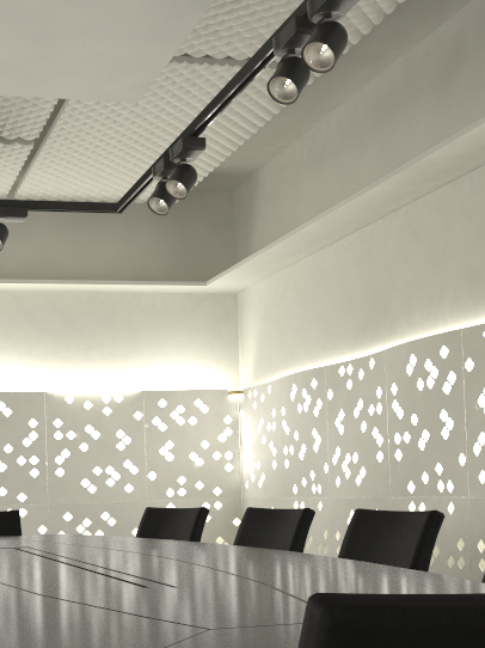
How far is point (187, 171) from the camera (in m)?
3.765
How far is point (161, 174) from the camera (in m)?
3.982
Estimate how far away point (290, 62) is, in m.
2.831
